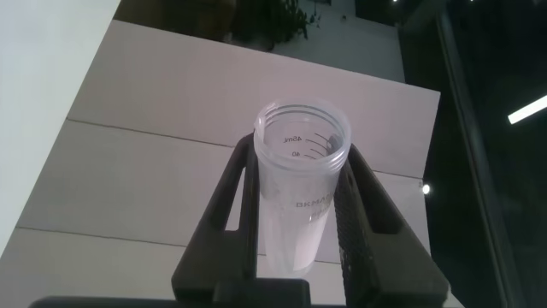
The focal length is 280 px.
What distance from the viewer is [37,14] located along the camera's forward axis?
243mm

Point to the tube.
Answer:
(301, 192)

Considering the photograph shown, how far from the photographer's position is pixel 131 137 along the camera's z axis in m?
1.028

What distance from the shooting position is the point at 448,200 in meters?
3.373

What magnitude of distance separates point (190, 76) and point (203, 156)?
315mm

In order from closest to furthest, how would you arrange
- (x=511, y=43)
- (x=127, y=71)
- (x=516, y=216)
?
(x=127, y=71), (x=516, y=216), (x=511, y=43)

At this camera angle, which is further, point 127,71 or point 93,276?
point 127,71

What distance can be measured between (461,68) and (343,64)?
5.114 feet

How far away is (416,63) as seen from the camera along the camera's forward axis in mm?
4240

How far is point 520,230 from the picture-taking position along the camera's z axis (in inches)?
112.64

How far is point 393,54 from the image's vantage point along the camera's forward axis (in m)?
4.466

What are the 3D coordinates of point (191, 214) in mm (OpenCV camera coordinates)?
(-287, 205, 994)

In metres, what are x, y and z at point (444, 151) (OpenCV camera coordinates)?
(2.227, -0.077, 3.542)

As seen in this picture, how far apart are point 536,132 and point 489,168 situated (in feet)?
1.824

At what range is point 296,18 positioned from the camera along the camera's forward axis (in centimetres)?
411.3

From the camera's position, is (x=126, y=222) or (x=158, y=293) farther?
(x=126, y=222)

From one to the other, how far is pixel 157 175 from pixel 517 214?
11.855 ft

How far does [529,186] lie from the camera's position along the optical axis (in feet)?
9.444
